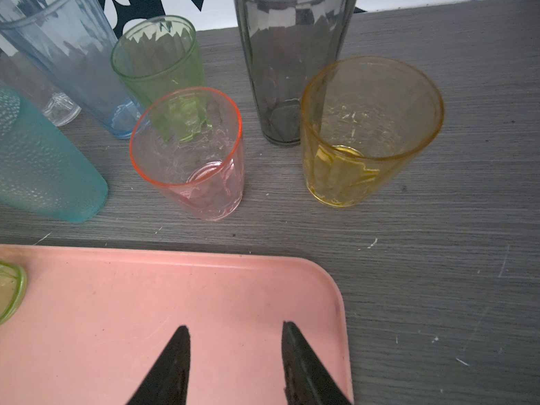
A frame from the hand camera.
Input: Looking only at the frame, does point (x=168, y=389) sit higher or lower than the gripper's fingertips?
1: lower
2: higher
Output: 1
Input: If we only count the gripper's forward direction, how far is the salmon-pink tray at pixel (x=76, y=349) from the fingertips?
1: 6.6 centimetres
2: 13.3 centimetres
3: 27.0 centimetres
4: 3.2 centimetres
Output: 1
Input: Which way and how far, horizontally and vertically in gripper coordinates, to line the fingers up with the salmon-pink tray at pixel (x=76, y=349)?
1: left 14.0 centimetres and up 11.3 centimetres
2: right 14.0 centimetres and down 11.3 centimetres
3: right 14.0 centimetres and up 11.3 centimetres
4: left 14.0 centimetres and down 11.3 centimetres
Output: 4
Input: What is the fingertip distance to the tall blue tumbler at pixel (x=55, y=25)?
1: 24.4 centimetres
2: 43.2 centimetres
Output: 1
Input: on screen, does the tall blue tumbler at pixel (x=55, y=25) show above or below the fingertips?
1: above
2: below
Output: 1
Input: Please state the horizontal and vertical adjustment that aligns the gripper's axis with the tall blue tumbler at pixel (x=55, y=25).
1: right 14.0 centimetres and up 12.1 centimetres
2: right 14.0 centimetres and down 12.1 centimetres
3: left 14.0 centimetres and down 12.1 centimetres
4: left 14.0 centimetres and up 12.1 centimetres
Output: 4
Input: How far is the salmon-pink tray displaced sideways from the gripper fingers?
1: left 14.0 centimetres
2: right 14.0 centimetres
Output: 1
